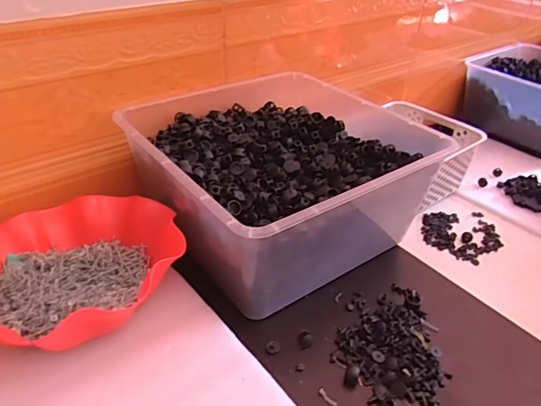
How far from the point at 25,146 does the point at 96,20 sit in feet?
0.539

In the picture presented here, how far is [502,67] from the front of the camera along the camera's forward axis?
1.178 meters

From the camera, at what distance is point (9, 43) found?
1.518 feet

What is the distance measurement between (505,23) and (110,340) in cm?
138.7

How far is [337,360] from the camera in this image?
0.437 metres

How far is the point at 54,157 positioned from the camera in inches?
21.44

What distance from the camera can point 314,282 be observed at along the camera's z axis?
50.6 cm

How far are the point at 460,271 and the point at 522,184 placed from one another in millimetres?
306

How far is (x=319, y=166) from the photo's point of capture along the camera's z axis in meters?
0.587

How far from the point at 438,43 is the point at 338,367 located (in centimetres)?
134.5

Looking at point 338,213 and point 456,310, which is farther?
point 456,310

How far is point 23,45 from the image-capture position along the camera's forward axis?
472 mm

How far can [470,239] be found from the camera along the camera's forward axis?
2.541 feet

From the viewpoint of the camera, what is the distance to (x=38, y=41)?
0.479 metres

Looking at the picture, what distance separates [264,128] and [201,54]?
0.423 feet

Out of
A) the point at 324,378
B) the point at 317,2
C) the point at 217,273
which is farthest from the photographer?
the point at 317,2

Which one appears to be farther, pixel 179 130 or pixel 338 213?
pixel 179 130

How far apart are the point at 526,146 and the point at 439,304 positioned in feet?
2.427

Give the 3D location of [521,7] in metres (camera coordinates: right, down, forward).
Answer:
(0.700, -0.546, 1.282)

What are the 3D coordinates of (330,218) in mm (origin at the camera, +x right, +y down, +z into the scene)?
(58, 15, 445)

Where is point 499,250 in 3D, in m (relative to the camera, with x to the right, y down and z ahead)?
(0.379, 0.078, 0.760)

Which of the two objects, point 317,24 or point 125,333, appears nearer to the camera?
point 125,333

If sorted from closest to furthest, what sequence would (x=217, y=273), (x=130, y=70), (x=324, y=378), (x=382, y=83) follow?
(x=324, y=378), (x=217, y=273), (x=130, y=70), (x=382, y=83)
